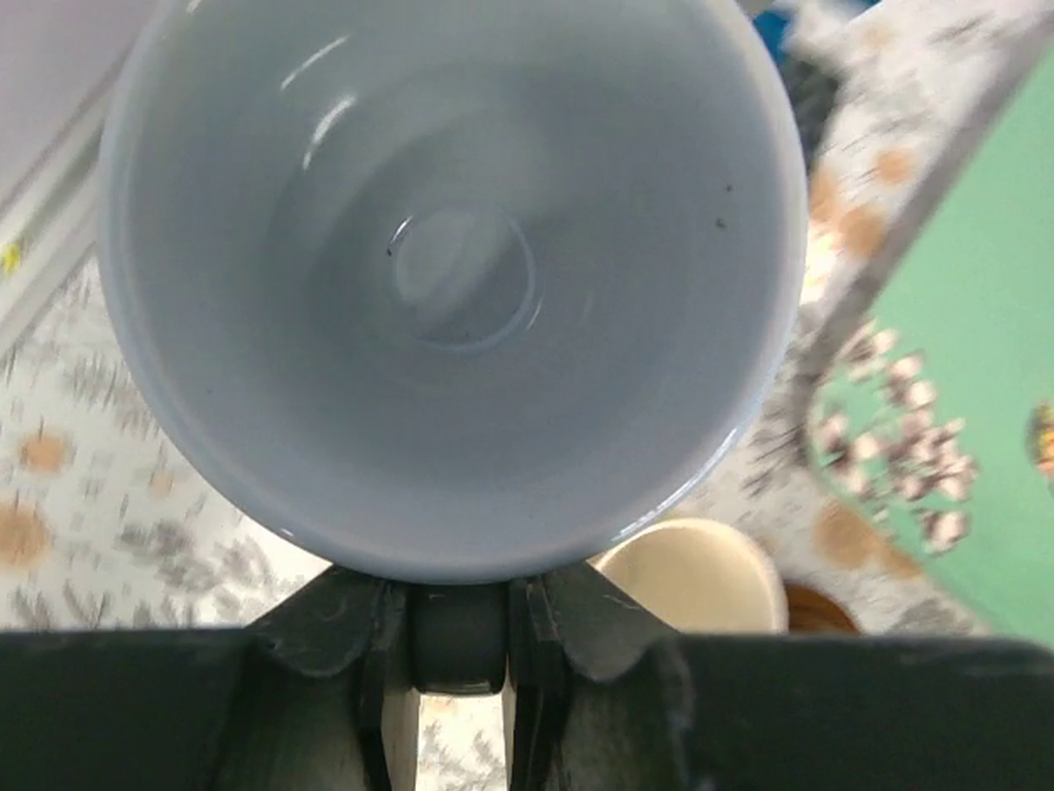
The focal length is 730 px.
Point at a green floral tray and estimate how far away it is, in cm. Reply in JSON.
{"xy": [1004, 414], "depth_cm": 40.3}
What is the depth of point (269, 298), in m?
0.11
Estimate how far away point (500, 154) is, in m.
0.12
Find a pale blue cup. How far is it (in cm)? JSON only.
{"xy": [456, 207], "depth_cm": 12.7}
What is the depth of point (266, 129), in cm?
10.4
